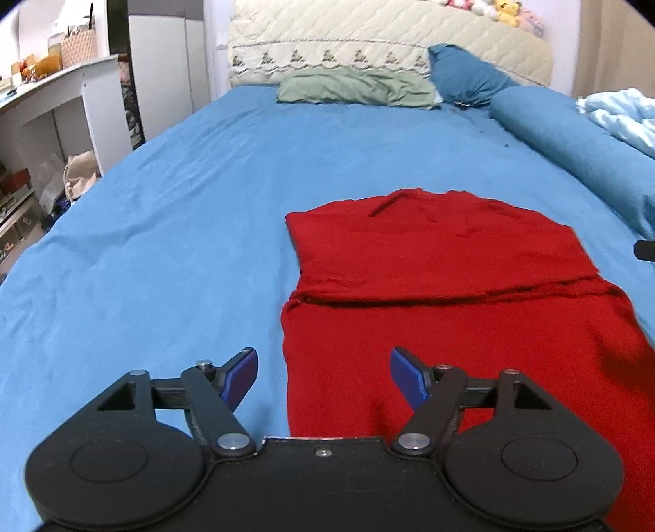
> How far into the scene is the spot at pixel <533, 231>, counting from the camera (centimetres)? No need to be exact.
37
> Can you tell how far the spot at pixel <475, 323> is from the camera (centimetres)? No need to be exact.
25
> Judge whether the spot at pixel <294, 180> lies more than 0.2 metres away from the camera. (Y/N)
Y
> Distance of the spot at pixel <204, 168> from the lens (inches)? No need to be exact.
19
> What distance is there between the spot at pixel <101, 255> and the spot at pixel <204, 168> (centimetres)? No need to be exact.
26
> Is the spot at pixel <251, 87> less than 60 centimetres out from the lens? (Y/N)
N
